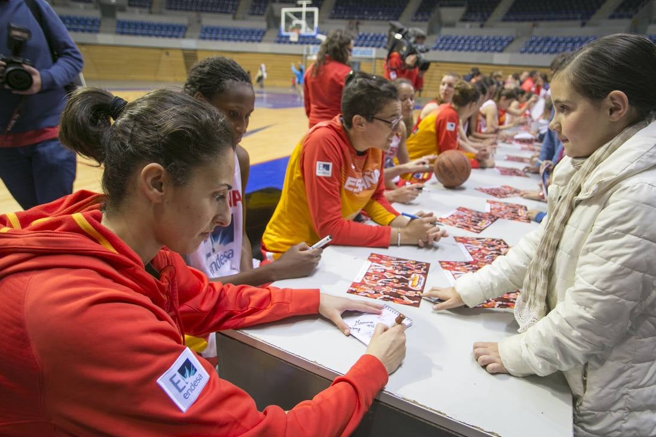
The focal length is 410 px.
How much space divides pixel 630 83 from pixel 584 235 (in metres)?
0.43

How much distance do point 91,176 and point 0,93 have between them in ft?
11.7

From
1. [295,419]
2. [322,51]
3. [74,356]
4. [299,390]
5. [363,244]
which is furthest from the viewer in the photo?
[322,51]

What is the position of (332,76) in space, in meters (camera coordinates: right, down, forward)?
(0.05, -1.39, 3.95)

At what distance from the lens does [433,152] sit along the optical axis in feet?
13.3

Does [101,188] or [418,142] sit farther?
[418,142]

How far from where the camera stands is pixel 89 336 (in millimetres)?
704

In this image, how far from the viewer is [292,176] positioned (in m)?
2.09

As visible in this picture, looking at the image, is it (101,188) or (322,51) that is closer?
(101,188)

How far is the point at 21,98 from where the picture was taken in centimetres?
213

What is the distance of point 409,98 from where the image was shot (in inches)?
151

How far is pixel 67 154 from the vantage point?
2269mm

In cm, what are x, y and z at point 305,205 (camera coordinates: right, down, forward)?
(-11, -7, 210)

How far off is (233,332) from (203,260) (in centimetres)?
54

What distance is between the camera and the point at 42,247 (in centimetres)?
76

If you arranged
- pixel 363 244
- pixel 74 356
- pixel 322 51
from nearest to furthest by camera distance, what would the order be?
pixel 74 356
pixel 363 244
pixel 322 51

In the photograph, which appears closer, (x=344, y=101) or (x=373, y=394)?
(x=373, y=394)

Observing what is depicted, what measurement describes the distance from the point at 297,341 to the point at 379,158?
4.38 feet

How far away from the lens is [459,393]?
108 cm

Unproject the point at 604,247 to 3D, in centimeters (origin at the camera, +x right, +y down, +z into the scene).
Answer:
(69, 7, 97)

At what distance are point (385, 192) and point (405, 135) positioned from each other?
4.34 feet

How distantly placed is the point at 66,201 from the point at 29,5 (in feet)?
6.01

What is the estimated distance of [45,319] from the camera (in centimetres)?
70
